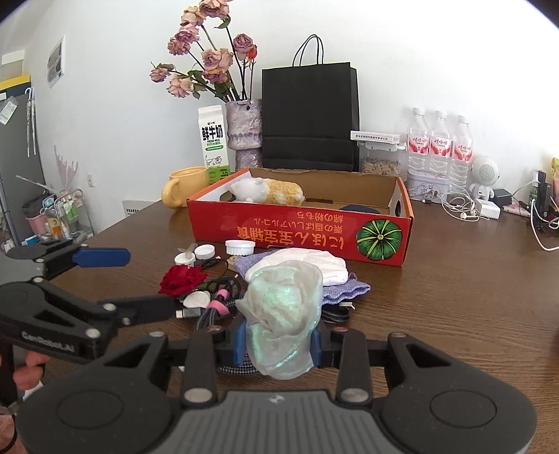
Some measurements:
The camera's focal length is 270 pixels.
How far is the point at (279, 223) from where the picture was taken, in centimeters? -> 35.8 cm.
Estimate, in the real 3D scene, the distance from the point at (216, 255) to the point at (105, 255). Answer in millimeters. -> 182 mm.
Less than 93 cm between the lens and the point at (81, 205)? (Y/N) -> N.
